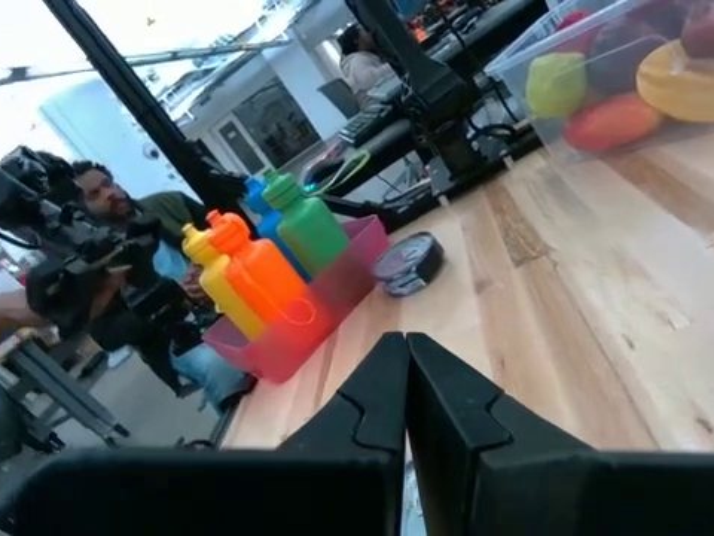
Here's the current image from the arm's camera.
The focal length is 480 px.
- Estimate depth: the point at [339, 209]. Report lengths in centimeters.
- It's 76.4 centimeters away.
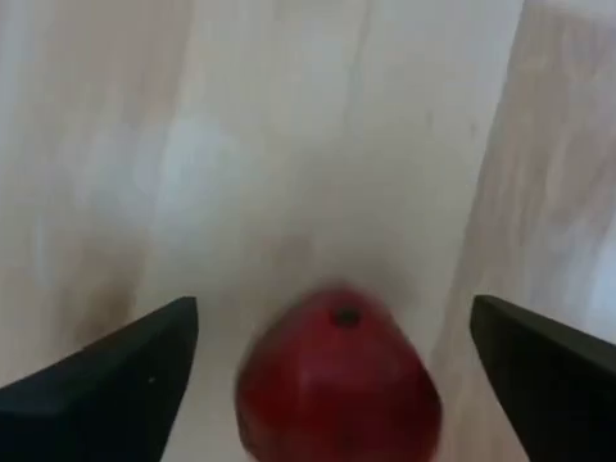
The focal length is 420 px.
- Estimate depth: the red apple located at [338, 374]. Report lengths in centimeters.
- It's 8.7 centimeters away.
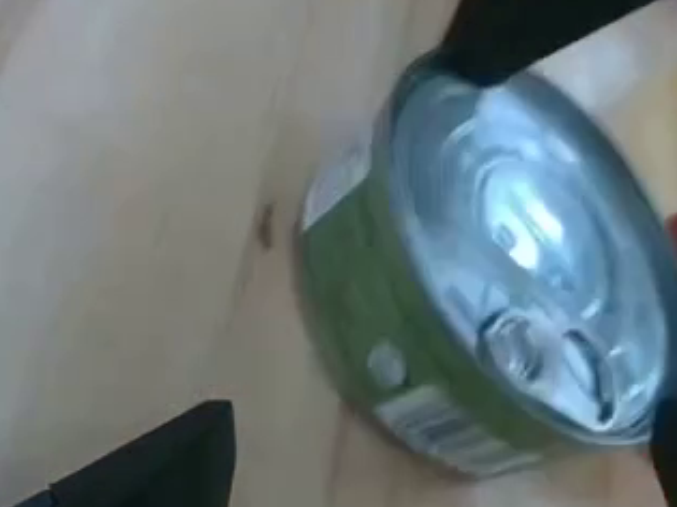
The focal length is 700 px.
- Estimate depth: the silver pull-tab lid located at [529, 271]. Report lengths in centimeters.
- It's 13.0 centimeters away.
